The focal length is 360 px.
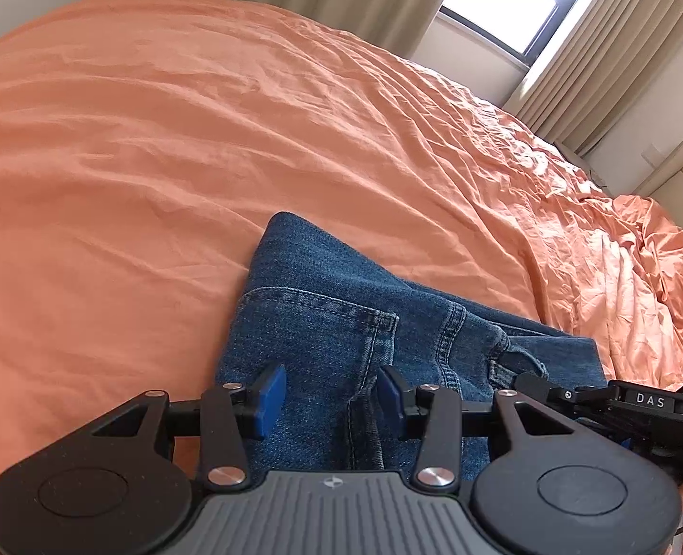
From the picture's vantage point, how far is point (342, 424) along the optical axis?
0.510 ft

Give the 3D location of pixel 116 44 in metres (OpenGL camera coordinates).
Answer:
(-0.274, 0.291, -0.295)

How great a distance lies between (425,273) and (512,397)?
0.201 metres

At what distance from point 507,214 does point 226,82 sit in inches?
15.26

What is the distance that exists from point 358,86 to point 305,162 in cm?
25.8

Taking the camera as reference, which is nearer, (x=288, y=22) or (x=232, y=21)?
(x=232, y=21)

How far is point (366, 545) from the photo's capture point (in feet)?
0.141

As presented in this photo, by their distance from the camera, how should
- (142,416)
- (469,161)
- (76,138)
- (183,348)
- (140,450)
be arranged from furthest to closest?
(469,161) > (76,138) > (183,348) > (142,416) > (140,450)

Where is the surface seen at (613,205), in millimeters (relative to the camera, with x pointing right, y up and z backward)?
(856, 231, -850)

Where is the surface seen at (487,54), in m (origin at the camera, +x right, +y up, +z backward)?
(0.614, 0.939, -1.171)

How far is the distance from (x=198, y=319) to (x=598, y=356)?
419mm

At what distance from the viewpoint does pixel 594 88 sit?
42.41 inches

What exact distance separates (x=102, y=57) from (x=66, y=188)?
22.6 centimetres

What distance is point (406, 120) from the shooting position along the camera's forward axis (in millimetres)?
441

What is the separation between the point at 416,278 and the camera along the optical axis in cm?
28.0

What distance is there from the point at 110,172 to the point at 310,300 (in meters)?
0.175

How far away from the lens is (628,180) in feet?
3.777

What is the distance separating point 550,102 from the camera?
1.172 m

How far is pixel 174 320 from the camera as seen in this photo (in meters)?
0.178

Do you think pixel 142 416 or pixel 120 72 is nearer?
pixel 142 416

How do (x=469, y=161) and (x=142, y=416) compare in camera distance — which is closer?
(x=142, y=416)

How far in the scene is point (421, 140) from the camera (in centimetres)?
41.6

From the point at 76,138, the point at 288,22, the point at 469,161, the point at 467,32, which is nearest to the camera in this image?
the point at 76,138
